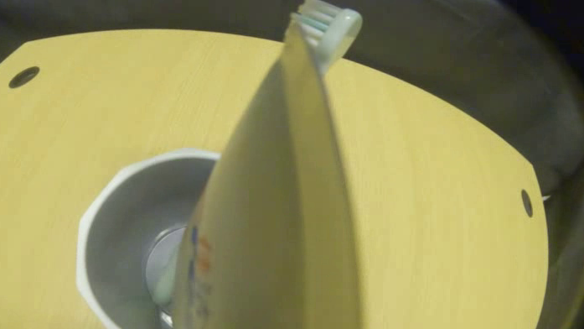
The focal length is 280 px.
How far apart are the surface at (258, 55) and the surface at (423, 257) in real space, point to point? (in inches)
12.5 in.

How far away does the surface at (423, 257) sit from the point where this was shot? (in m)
0.223 m.

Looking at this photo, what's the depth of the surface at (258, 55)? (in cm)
32.9 cm.

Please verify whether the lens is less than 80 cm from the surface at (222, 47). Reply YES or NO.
YES.

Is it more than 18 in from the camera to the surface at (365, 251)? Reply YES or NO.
NO.

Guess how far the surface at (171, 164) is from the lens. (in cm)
8.5 cm.

